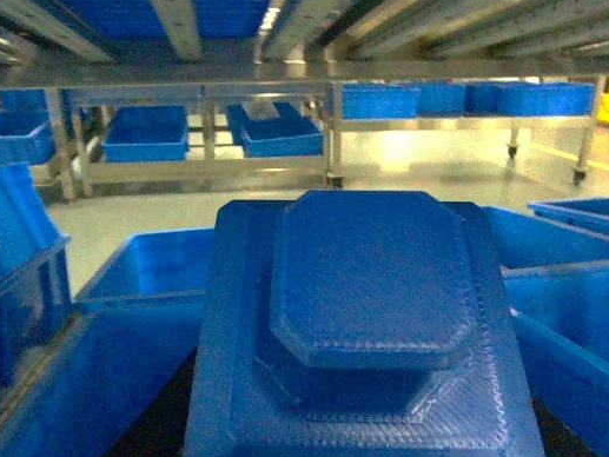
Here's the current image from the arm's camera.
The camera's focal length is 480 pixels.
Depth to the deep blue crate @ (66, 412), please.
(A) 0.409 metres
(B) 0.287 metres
A
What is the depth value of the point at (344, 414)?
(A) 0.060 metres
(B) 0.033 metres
A
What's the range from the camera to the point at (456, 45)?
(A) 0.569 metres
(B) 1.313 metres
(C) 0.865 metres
C
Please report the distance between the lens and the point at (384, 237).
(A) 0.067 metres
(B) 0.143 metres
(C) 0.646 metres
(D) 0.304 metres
A
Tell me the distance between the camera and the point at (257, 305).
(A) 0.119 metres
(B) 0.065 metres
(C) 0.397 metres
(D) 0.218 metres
B
